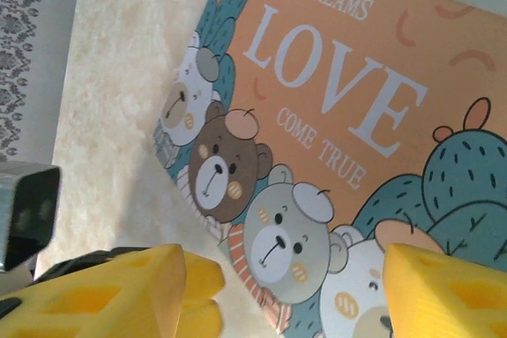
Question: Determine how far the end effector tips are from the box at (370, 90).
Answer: About 60 mm

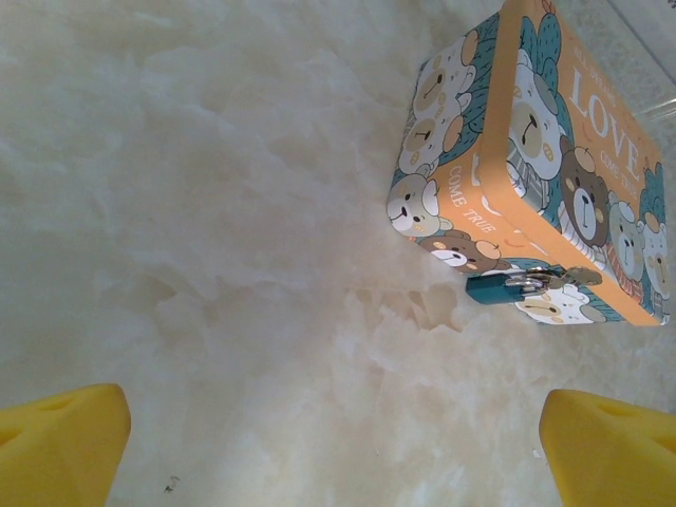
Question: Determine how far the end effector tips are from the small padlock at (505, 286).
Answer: About 171 mm

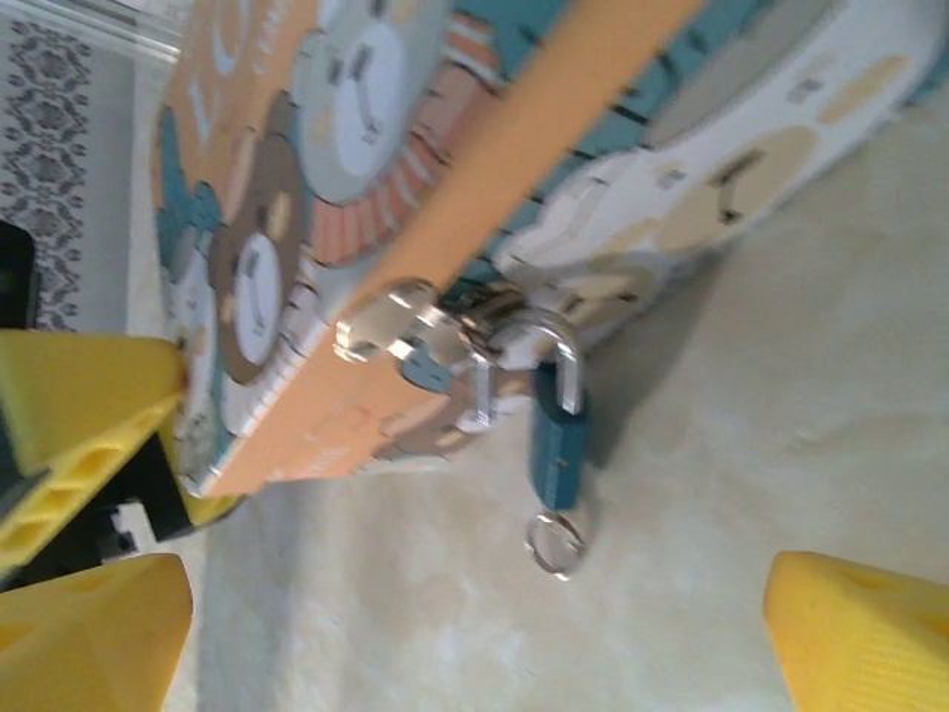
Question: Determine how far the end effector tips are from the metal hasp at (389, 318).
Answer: About 45 mm

